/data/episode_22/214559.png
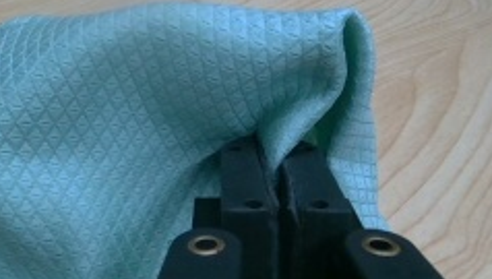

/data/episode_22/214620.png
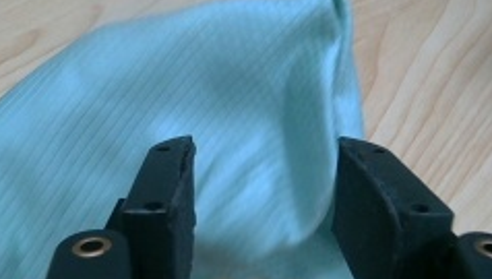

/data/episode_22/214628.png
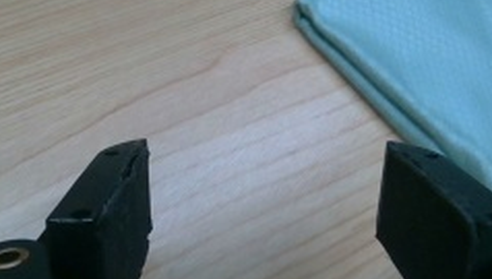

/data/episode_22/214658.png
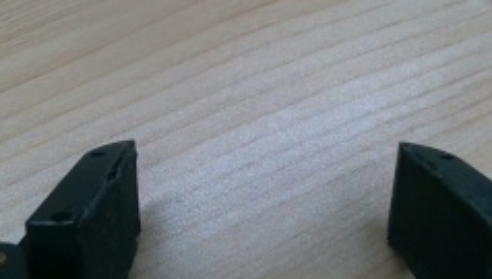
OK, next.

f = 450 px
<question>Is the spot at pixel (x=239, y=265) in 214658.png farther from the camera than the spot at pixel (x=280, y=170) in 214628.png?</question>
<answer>No.</answer>
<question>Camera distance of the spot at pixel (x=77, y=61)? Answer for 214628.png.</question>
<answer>5.9 in.</answer>
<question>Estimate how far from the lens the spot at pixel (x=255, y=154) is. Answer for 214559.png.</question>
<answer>4.1 in.</answer>
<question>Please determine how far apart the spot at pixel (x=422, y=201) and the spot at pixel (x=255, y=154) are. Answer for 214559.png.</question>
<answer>4.4 in.</answer>
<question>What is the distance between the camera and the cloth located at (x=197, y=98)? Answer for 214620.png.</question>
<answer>5.6 in.</answer>
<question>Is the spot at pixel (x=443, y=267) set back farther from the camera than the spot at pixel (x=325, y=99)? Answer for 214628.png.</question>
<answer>No.</answer>
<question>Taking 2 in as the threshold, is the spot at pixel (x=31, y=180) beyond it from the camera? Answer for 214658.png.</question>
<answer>Yes.</answer>
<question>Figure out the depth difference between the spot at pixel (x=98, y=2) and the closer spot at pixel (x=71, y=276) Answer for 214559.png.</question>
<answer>4.5 in.</answer>
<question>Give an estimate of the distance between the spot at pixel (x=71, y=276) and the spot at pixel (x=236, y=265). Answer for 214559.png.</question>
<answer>2.2 in.</answer>
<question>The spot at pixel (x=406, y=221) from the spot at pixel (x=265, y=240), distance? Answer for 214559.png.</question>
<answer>4.7 in.</answer>
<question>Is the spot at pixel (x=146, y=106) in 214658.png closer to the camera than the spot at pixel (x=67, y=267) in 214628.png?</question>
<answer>No.</answer>
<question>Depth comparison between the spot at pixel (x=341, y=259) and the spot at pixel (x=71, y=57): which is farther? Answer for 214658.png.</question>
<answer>The spot at pixel (x=71, y=57).</answer>
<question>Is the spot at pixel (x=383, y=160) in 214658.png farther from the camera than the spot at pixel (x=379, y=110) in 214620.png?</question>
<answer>No.</answer>
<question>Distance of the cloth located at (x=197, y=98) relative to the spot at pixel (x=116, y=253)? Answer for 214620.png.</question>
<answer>3.2 in.</answer>
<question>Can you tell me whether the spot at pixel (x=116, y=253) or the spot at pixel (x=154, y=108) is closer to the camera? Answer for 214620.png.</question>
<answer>The spot at pixel (x=116, y=253).</answer>
